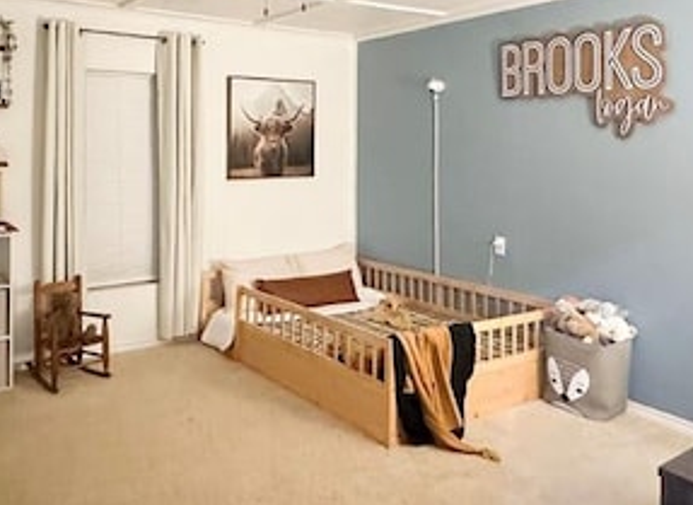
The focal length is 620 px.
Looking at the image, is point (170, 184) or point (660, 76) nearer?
point (660, 76)

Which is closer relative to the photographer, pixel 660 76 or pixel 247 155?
pixel 660 76

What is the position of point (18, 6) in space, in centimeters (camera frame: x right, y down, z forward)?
(-223, -166, 379)

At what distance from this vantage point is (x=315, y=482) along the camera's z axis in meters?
3.06

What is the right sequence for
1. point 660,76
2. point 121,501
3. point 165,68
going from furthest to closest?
1. point 165,68
2. point 660,76
3. point 121,501

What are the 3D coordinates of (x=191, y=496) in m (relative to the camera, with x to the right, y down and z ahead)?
(-0.70, 1.04, 2.88)

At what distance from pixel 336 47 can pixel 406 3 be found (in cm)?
129

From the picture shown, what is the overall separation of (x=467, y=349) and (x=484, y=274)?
3.91 ft

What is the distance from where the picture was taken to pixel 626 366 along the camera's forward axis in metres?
3.90

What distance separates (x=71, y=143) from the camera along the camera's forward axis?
13.3 ft

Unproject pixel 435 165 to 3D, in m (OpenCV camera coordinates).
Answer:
(0.67, -0.71, 4.95)

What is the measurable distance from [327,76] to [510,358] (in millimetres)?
2836

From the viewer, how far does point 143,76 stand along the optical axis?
14.6 ft

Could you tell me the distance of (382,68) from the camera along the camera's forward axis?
531 centimetres

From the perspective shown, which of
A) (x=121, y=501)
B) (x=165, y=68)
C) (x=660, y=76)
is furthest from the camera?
(x=165, y=68)

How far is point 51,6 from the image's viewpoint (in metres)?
3.91

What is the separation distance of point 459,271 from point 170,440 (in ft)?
8.13

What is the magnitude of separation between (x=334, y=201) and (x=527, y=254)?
6.13 ft

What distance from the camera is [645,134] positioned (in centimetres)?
374

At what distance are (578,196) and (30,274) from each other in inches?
144

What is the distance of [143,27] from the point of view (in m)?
4.34

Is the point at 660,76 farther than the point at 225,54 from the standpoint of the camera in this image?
No

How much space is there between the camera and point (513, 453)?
11.3ft
